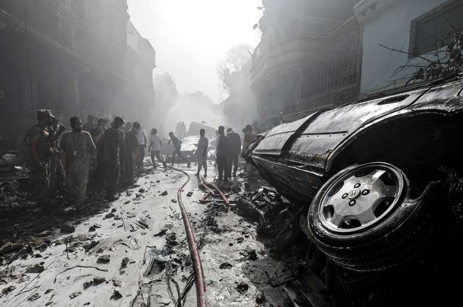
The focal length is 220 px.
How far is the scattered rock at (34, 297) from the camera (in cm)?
204.1
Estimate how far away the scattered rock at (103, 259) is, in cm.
265.2
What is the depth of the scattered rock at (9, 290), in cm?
212.9
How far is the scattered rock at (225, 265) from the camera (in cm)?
265.2
